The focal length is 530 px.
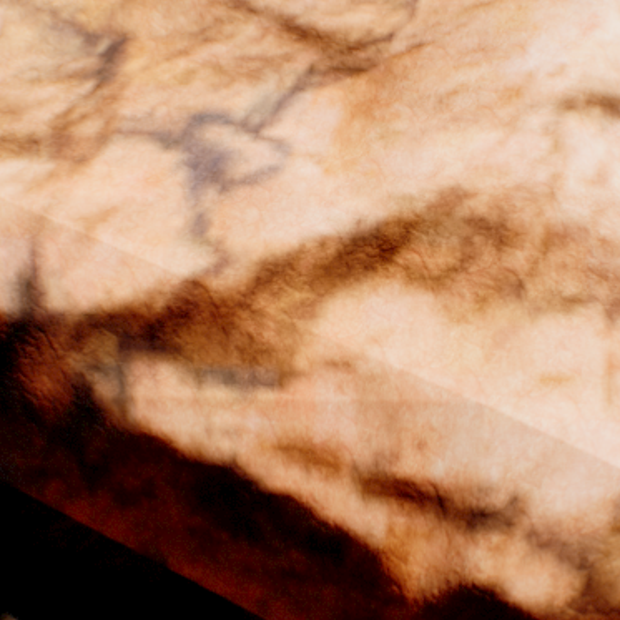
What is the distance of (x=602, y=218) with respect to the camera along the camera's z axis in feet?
6.89

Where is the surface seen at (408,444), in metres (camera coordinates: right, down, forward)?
(0.38, 0.50, 1.97)

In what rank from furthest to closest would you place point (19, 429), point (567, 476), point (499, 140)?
point (19, 429), point (499, 140), point (567, 476)

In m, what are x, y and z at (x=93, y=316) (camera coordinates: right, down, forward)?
(-0.88, 0.03, 2.37)

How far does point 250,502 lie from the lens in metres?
2.32

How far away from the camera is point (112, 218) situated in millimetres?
2335

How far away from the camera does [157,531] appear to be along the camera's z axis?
255cm

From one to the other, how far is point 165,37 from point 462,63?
1634 millimetres

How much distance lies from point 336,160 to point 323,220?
14.7 inches

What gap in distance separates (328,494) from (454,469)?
0.54 m

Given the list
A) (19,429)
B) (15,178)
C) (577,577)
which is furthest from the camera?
(19,429)

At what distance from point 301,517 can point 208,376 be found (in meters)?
0.70

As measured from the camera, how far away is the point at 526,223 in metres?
2.07

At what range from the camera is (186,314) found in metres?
2.20

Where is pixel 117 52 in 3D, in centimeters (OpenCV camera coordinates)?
(-100, -137, 297)

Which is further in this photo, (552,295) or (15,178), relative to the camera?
(15,178)

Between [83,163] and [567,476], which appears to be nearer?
[567,476]

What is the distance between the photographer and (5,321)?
2549mm

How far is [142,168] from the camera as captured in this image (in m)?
2.49

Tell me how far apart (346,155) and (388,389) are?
1.17 meters

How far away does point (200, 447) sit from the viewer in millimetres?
2322

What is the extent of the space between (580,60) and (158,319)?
2.25 m

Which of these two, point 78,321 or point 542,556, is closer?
point 542,556
